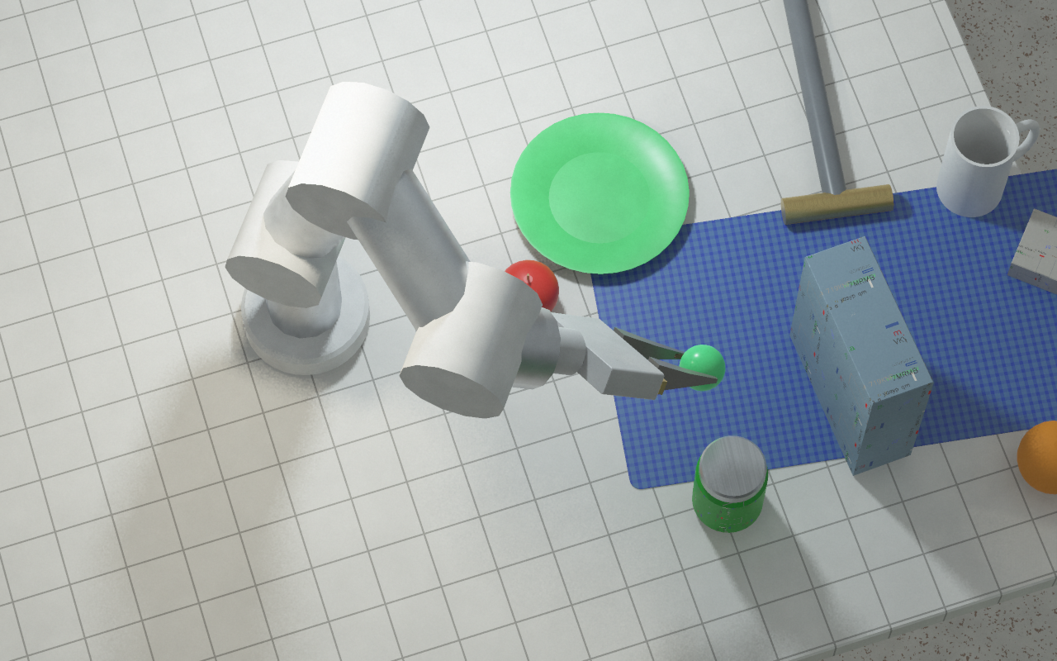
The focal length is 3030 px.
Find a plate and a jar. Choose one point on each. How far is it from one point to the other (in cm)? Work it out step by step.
Plate: pixel (599, 192), depth ≈ 306.3 cm
Jar: pixel (730, 484), depth ≈ 284.1 cm
Gap across the image ≈ 30.7 cm
Depth gap = 306.3 − 284.1 = 22.2 cm
Straight-line distance = √(gap across the image² + depth gap²) = √(30.7² + 22.2²) = 37.9 cm
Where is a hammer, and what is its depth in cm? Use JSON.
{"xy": [823, 138], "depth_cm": 306.3}
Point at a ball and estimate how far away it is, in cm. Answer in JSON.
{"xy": [704, 363], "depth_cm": 277.2}
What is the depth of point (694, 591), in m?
2.900
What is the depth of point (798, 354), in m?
2.996
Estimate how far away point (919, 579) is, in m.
2.905
